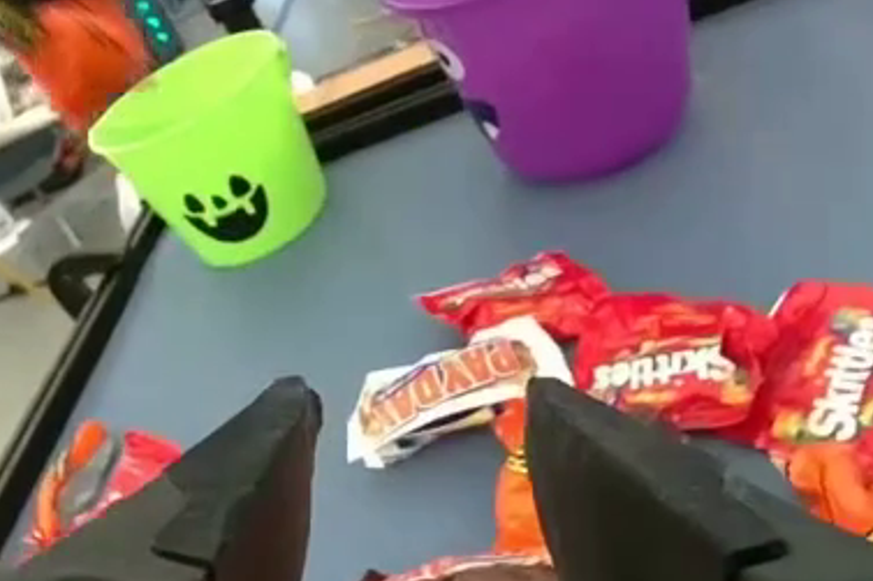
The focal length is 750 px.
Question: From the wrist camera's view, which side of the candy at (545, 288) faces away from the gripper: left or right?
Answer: right

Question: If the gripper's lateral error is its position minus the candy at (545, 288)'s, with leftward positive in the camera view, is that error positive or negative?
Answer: positive

